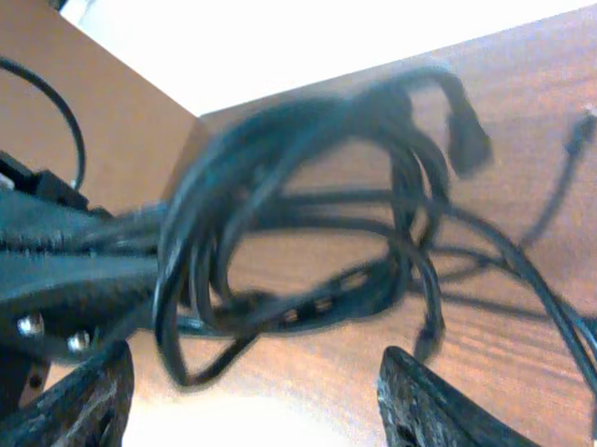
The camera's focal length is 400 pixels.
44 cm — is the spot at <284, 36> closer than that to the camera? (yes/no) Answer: No.
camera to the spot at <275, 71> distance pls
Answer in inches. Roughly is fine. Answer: The depth is 31 in.
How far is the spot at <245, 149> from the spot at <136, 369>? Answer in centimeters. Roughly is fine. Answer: approx 79 cm
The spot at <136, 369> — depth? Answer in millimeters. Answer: I'd estimate 764 mm.
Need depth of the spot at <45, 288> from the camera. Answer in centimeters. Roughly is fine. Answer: Estimated at 11 cm.
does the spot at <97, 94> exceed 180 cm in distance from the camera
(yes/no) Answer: No.
